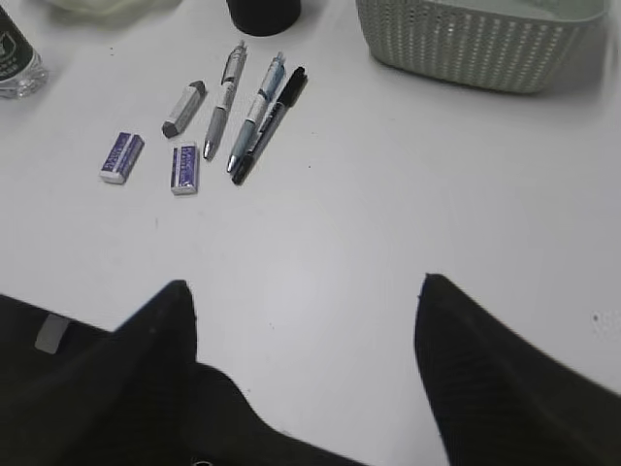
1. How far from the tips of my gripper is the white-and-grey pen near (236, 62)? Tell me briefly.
The gap between the jaw tips and the white-and-grey pen near (236, 62) is about 15.9 in.
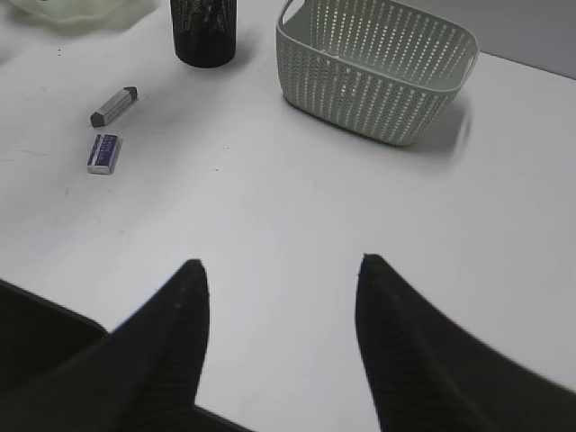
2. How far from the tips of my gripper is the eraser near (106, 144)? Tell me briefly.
The gap between the jaw tips and the eraser near (106, 144) is about 14.8 in.
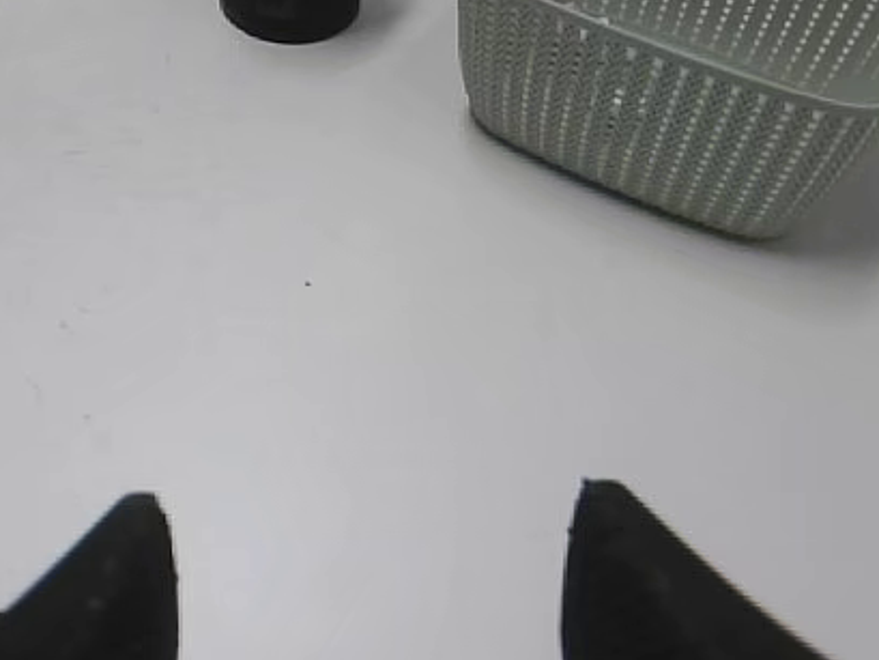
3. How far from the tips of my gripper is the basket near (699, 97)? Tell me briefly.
The gap between the jaw tips and the basket near (699, 97) is about 14.1 in.
